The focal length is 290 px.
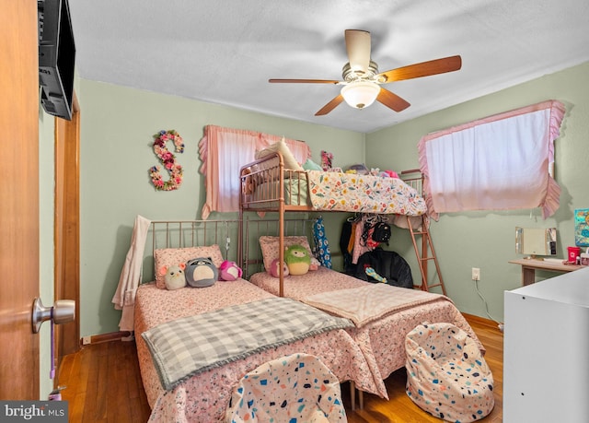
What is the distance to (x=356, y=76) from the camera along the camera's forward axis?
2125mm

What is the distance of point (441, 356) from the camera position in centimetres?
199

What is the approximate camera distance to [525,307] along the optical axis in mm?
681

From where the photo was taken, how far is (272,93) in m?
2.99

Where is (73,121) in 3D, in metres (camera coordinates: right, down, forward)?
(-1.94, -0.79, 2.53)

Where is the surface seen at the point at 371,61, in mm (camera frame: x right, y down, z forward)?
(607, -1185, 2279)

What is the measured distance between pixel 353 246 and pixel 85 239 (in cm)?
297

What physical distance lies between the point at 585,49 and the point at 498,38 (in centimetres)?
79

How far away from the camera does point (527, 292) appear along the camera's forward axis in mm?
700

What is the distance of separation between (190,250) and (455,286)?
9.72 ft

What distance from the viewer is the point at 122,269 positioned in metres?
2.69

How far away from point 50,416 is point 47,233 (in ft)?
4.78

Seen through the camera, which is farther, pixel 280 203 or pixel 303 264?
pixel 303 264

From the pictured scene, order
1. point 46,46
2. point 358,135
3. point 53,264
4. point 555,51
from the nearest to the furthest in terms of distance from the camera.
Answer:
point 46,46 → point 53,264 → point 555,51 → point 358,135

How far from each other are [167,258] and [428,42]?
283cm

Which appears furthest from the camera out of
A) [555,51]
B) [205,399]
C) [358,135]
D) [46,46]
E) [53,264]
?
[358,135]

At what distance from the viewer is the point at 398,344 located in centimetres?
195

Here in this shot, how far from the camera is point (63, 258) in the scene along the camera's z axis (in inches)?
95.5

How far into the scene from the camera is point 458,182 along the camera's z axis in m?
3.24

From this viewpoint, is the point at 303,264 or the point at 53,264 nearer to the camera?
the point at 53,264

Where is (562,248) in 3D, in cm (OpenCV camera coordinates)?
(235, 32, 253)

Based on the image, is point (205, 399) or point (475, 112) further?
point (475, 112)

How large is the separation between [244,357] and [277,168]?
63.5 inches
